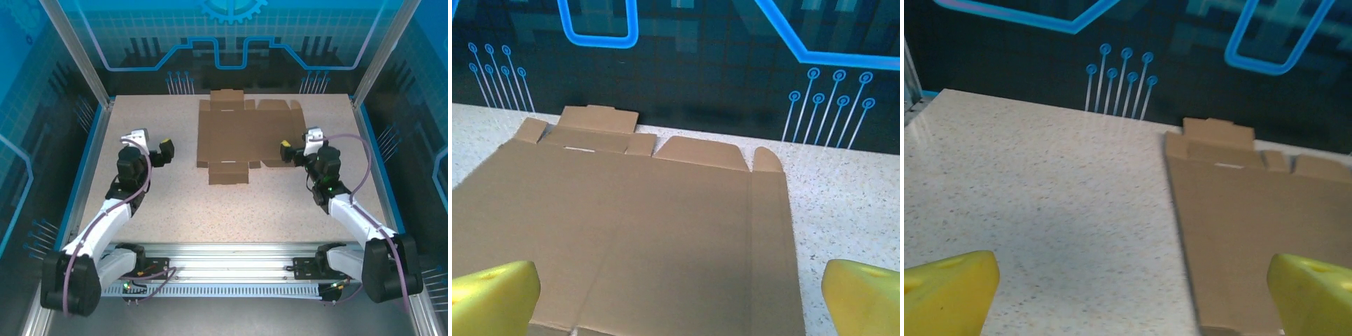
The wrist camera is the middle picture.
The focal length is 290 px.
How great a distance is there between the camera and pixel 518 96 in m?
0.582

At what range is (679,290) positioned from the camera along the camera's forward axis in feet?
0.971

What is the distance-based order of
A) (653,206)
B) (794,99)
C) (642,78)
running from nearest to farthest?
1. (653,206)
2. (794,99)
3. (642,78)

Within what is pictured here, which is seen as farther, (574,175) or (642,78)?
(642,78)

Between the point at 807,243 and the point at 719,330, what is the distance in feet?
0.495

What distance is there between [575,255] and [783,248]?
243 mm

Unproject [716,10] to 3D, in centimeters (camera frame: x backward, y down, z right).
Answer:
(-41.1, -22.7, 5.8)

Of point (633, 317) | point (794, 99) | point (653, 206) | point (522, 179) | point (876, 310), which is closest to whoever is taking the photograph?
point (876, 310)

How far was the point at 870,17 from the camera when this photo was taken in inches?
14.80

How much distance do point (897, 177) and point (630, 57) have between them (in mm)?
465

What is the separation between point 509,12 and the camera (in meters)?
0.480

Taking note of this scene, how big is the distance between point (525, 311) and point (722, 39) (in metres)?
0.437

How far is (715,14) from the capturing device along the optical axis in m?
0.415

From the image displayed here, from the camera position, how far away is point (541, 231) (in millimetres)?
354

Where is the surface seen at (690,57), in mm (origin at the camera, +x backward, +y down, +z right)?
(-460, -178, 23)

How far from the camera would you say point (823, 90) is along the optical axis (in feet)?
1.457

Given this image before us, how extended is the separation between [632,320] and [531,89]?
19.15 inches

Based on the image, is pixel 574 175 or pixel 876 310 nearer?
pixel 876 310

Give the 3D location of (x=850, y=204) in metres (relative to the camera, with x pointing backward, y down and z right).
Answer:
(-0.391, 0.050, 0.240)

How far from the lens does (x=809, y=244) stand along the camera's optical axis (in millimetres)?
341

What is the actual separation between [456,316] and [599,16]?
1.582 feet

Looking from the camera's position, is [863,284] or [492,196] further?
[492,196]

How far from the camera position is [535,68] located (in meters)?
0.535
